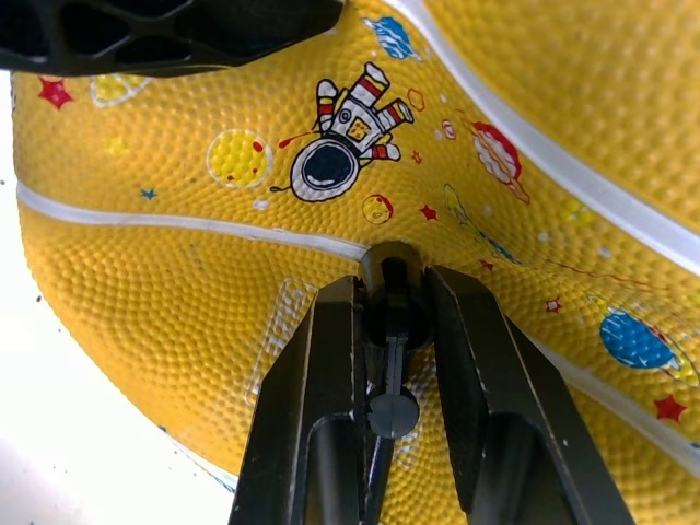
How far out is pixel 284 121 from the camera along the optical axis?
8.4 cm

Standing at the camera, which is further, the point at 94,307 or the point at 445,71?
the point at 94,307

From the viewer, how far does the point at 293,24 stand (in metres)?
0.07

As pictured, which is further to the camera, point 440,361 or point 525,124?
point 440,361

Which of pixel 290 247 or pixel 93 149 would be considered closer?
pixel 93 149

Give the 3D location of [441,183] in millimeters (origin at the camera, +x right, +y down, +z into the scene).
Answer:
(20, -16, 91)

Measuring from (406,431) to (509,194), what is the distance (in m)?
0.05

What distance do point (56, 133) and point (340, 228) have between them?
0.06m

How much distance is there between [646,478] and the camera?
73 mm

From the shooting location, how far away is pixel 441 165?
8.7 cm

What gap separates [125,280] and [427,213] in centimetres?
6.8

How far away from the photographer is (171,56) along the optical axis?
61 millimetres

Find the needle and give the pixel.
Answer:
[391, 287]

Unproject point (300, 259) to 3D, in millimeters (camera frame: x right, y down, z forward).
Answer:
(-12, 0, 104)

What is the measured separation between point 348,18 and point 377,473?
89mm

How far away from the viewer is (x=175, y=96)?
3.01 inches

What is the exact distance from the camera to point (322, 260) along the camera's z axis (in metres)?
0.10

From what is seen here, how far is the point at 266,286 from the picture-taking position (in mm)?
101
